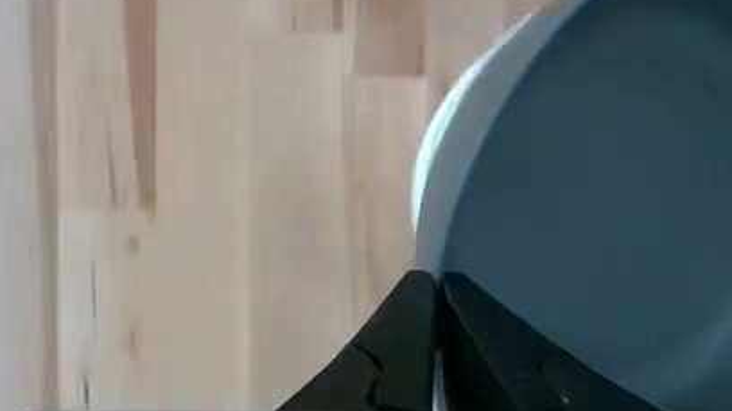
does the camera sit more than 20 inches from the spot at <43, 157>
no

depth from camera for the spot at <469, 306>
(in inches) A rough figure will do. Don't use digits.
three inches

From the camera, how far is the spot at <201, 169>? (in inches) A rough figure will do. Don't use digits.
eleven inches

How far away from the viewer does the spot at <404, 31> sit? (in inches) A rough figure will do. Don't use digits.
twelve inches

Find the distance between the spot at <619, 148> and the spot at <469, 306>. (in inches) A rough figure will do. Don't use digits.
three inches

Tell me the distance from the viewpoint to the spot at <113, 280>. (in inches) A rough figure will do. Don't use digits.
eleven inches

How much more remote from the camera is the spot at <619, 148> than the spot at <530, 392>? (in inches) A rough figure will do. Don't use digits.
three inches

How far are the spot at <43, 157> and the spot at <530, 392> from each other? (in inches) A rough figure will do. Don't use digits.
eleven inches

